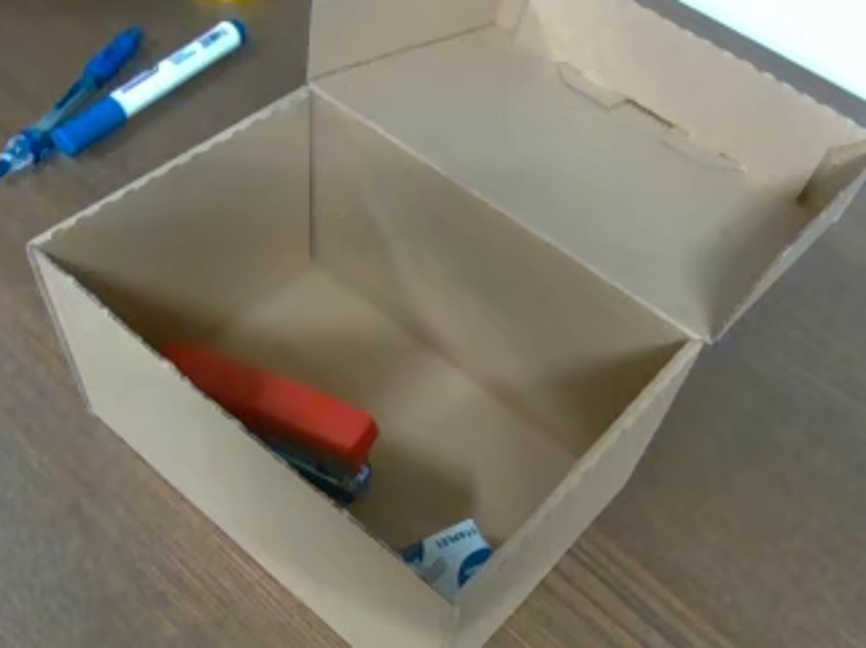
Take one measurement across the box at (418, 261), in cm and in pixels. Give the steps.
Actual size ≈ 29.2 cm
Endpoints: (201, 507), (644, 8)
Size in the image = √((644 − 201)² + (507 − 8)²) = 667 px
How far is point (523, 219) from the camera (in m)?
0.32
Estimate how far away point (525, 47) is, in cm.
42.5
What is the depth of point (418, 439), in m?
0.38
